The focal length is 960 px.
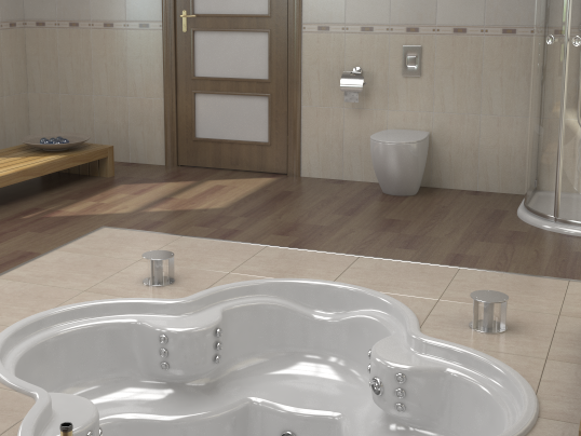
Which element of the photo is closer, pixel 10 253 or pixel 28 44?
pixel 10 253

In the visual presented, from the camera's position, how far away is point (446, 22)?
20.2 ft

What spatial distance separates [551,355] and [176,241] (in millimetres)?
2170

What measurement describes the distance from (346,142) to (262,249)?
5.91 feet

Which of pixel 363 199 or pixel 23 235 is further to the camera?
pixel 363 199

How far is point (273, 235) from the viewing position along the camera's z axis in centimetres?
525

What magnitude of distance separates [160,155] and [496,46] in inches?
101

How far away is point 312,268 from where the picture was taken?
185 inches

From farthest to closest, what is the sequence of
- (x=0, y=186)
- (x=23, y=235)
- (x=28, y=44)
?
1. (x=28, y=44)
2. (x=0, y=186)
3. (x=23, y=235)

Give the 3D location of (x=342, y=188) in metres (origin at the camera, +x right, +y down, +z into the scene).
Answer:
(0.34, -0.20, 6.39)

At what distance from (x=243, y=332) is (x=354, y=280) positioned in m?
0.58

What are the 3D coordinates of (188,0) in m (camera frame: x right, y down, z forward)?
(-0.73, -1.55, 6.74)

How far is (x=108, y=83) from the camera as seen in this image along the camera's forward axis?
23.3 feet

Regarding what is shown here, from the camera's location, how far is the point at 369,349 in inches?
168

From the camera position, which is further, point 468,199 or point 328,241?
point 468,199

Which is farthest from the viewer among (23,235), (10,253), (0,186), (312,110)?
(312,110)

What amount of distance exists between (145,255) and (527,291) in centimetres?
173

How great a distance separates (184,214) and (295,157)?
128 cm

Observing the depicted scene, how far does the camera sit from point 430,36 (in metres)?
6.20

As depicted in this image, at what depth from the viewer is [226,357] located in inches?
171

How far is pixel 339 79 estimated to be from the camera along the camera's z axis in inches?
255

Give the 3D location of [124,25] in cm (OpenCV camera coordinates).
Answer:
(-122, -142, 694)

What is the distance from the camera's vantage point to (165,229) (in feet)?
17.6
